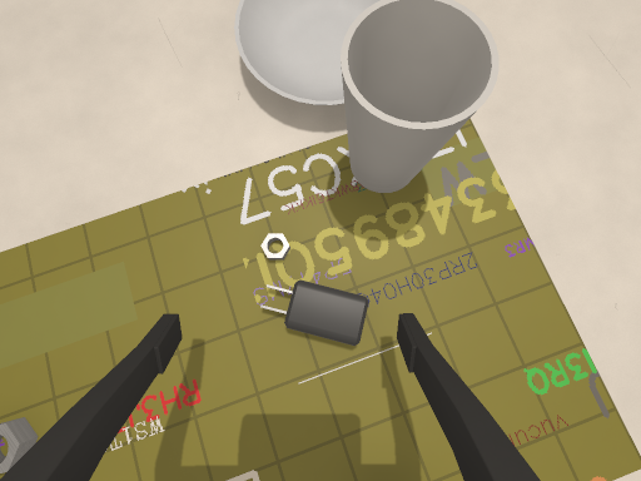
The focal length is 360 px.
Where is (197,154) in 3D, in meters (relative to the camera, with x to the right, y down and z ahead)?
(-0.087, -0.061, 0.254)

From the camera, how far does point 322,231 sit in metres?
0.24

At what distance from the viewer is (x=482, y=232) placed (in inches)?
9.35

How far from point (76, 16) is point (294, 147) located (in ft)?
0.68

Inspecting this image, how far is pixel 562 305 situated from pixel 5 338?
0.35 m

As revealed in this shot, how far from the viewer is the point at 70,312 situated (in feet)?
0.76

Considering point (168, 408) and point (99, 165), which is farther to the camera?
point (99, 165)

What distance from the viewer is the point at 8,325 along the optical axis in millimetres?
231

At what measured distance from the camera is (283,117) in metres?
0.26

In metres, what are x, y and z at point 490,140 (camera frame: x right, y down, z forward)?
(0.119, -0.070, 0.252)

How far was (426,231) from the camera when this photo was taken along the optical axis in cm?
23.8

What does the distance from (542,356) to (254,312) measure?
0.591 ft

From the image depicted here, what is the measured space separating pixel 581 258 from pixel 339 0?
251 millimetres

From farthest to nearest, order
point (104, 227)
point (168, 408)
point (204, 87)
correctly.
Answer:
1. point (204, 87)
2. point (104, 227)
3. point (168, 408)

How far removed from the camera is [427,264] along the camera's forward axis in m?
0.23

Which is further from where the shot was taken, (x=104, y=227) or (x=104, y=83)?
(x=104, y=83)

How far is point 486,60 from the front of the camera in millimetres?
154
